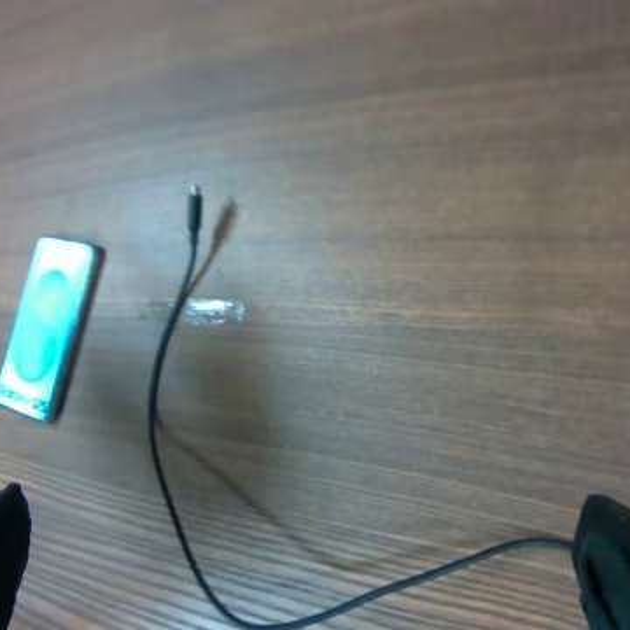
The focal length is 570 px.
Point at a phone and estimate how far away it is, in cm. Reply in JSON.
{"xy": [60, 282], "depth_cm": 45.6}
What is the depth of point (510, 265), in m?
0.315
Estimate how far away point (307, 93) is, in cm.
39.5
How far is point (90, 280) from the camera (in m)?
0.449
